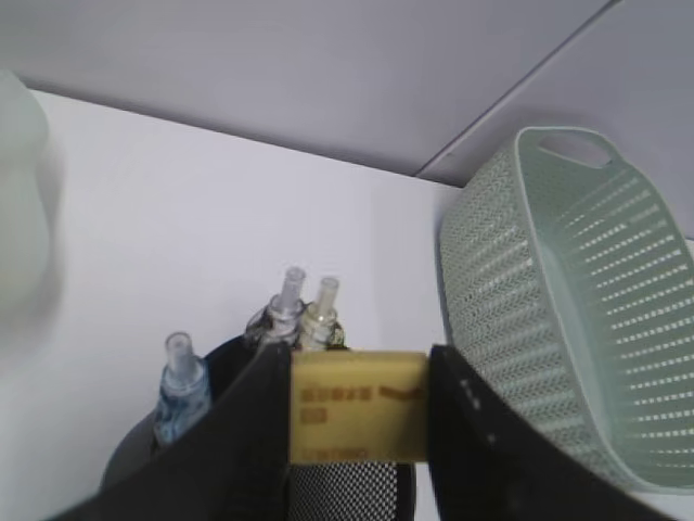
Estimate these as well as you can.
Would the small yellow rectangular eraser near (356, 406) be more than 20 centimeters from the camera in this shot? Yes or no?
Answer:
No
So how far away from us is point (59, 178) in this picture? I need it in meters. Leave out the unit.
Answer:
0.251
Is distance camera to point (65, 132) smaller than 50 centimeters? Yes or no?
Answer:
Yes
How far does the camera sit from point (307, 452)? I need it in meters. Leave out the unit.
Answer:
0.101
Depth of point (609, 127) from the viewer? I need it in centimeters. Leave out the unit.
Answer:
38.0
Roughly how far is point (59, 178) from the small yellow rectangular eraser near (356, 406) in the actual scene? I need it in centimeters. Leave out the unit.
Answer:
21.1
